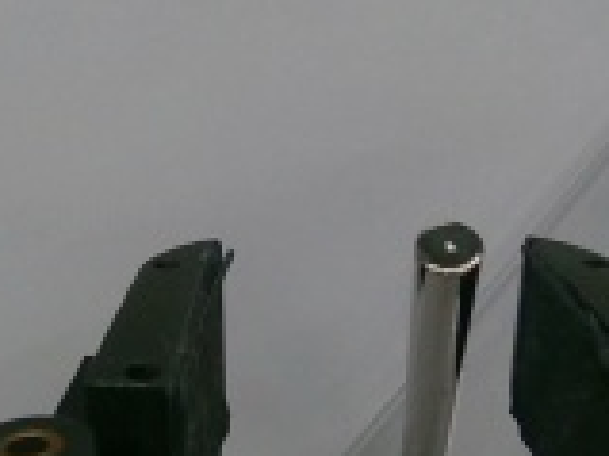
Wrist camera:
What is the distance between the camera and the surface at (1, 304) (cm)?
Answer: 16.2
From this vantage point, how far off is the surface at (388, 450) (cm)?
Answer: 13.7
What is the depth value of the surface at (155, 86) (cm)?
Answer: 20.0
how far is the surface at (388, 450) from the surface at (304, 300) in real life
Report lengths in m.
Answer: 0.034
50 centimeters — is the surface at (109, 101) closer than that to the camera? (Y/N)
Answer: Y
